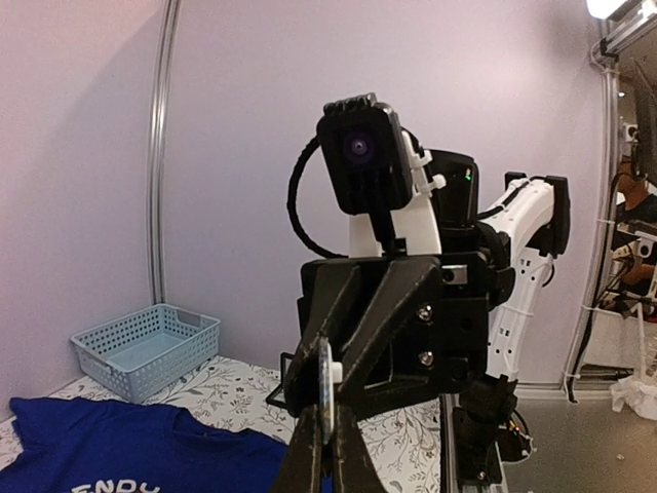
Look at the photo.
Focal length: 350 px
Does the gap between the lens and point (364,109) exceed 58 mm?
yes
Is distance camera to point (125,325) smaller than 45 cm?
no
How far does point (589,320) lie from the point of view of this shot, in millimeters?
Looks like 577 mm.
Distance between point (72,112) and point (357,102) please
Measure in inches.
Roughly 27.0 in.
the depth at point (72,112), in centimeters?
Close to 54.3 cm.
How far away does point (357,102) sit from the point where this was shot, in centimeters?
Somewhere near 14.4 cm.
